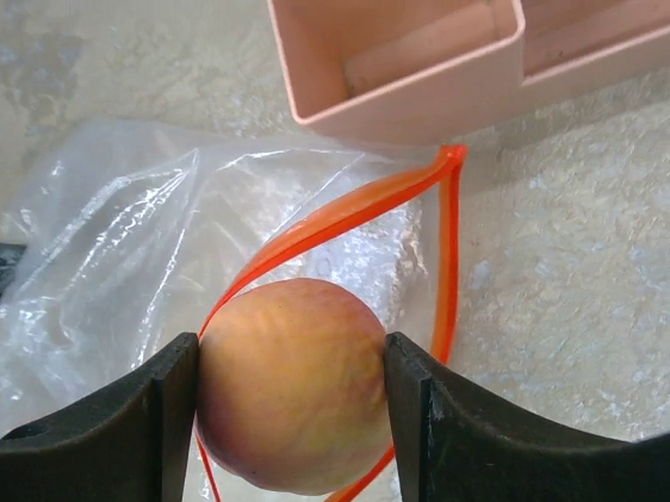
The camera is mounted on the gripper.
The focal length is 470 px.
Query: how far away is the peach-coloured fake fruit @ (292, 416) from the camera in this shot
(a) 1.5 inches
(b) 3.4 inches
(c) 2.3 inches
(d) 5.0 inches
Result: (d)
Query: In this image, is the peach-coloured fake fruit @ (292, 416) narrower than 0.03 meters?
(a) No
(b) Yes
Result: (a)
